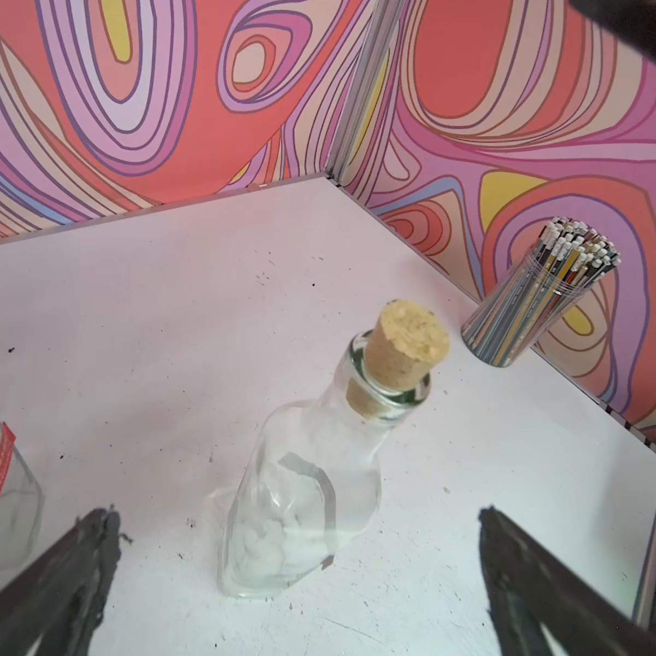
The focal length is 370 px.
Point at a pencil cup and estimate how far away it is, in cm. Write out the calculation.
Position in the image: (527, 302)
Endpoints: (476, 356), (554, 273)
Size in the image = sqrt((554 - 476)^2 + (356 - 273)^2) = 114 px
Physical size ≈ 14.4 cm
Distance from the camera = focal length * physical size / size in the image = 370 * 14.4 / 114 = 46.7 cm
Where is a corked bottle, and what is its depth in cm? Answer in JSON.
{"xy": [305, 507], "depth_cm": 16.8}
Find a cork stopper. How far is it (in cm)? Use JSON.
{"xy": [406, 347], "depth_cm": 10.4}
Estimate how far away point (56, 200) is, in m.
0.494
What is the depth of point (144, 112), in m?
0.506
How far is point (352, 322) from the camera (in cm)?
51.5
